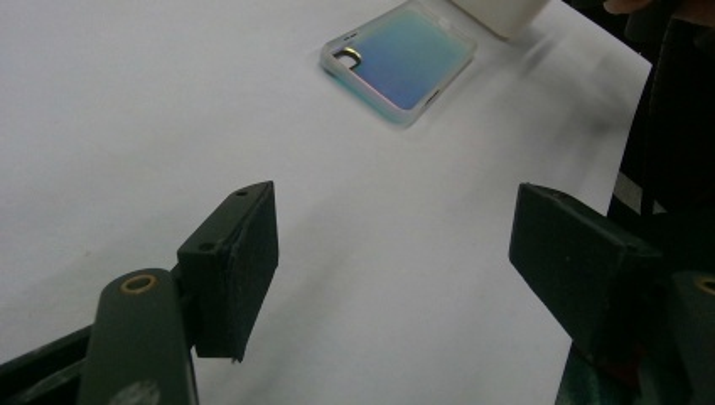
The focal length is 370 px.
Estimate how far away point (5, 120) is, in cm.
15.2
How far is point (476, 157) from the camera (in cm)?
24.6
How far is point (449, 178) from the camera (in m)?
0.226
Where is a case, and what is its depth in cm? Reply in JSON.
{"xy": [400, 58], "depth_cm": 27.8}
